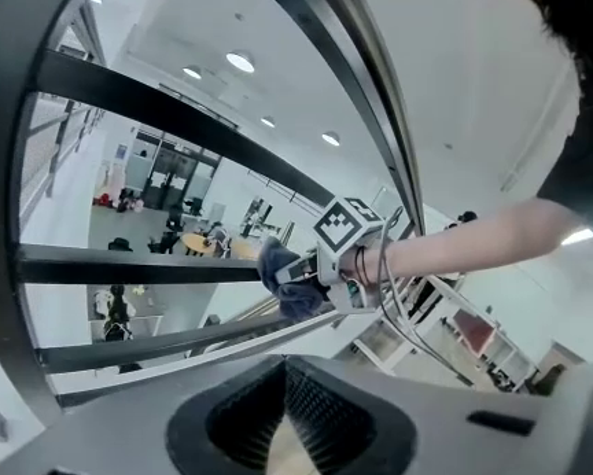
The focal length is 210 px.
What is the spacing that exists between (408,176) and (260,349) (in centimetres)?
85.0

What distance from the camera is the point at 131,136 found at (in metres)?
5.395

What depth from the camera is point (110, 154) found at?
5123mm

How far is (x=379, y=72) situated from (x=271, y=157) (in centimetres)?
23.6

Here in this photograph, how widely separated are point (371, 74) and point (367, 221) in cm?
24.3

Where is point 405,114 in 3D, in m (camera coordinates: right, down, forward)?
(0.247, -0.278, 0.409)

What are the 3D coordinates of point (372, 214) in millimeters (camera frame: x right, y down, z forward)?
(115, -35, 307)

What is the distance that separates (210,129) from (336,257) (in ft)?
0.708

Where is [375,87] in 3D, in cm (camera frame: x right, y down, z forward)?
(13.6, -25.7, 30.5)

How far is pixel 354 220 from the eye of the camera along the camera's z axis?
0.278m

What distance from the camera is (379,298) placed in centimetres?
30.7

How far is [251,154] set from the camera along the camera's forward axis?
239mm

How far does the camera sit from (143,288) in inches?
124.71

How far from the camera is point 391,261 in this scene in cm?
27.6

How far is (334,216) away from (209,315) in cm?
320.2

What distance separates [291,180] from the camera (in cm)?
31.2

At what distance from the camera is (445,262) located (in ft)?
0.785
